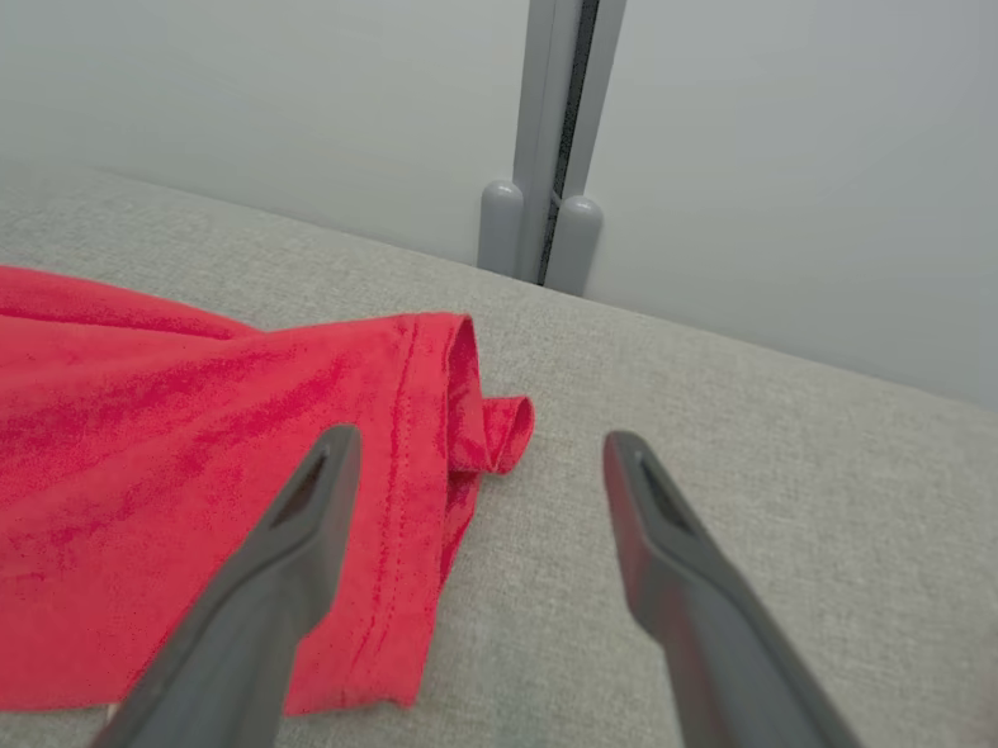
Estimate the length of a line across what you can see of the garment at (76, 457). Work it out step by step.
True size ≈ 13.6 cm
Opposite edges: (27, 710), (110, 285)
Size in pixels = √((110 − 27)² + (710 − 285)²) = 433 px
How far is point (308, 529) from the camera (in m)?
0.081
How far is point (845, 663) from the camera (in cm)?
18.1
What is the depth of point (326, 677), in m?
0.154
